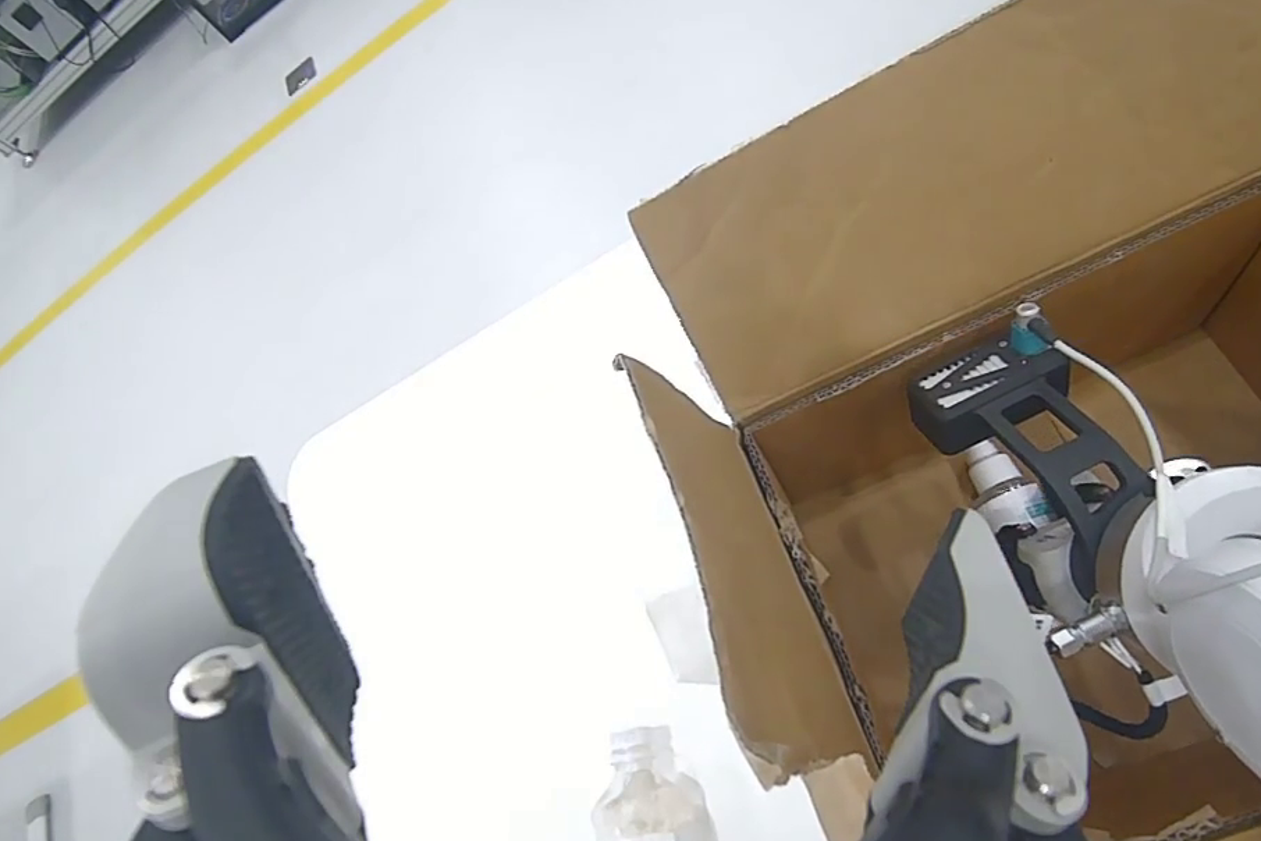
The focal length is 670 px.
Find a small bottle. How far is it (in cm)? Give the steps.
Location: (656, 830)
Endpoints: (594, 830), (706, 808)
Apparent size = √((706 - 594)² + (830 - 808)²) = 114 px
True size ≈ 8.3 cm
Depth = focal length · true size / apparent size = 670 · 8.3 / 114 = 48.8 cm
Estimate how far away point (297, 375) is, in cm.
167.8
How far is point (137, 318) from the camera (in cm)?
204.4
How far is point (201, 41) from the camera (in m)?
2.460
